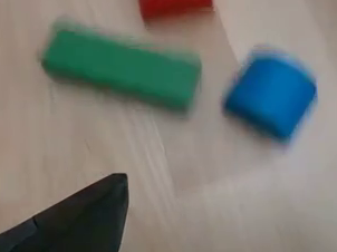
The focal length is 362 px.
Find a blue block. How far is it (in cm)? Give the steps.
Location: (270, 95)
Edges: (239, 72), (305, 113)
Apparent size = sqrt((305 - 239)^2 + (113 - 72)^2) = 78 px
True size ≈ 3.6 cm
Depth = focal length * true size / apparent size = 362 * 3.6 / 78 = 16.7 cm
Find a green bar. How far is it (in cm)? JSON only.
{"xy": [122, 67], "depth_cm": 16.7}
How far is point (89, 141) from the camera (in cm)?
17.1
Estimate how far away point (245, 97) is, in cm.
15.9
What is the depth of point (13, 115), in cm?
17.5
